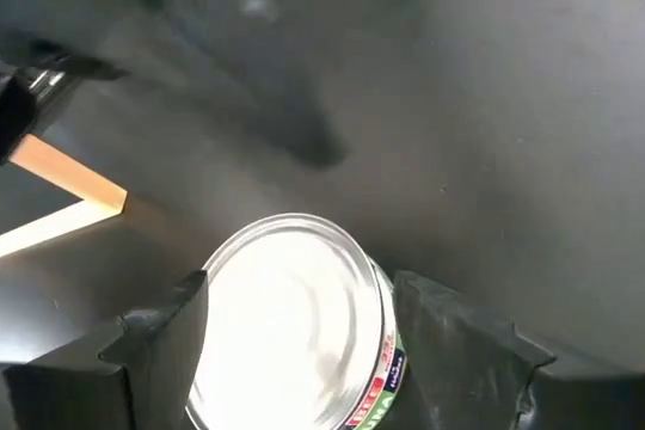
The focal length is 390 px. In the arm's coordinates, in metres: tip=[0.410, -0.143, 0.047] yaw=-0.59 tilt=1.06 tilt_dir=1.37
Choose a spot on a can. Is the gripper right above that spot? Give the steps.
Can: at (290, 323)
Going straight down, the gripper lands at: (345, 313)
Offset right in the image: about -0.021 m
Offset up in the image: about 0.001 m
Image right, in the arm's axes = (cos(yaw), sin(yaw)) = (cos(-0.59), sin(-0.59)) = (0.831, -0.556)
Image up, in the arm's axes = (-sin(yaw), cos(yaw)) = (0.556, 0.831)
Move = offset right * image right + offset up * image up = -0.021 * (0.831, -0.556) + 0.001 * (0.556, 0.831) = (-0.017, 0.013) m
Goal = tip + move = (0.410, -0.143) + (-0.017, 0.013) = (0.393, -0.130) m
Distance to move = sqrt((-0.017)^2 + 0.013^2) = 0.021 m
Lined up (within 0.02 m)? 0.021 >= 0.02, so no
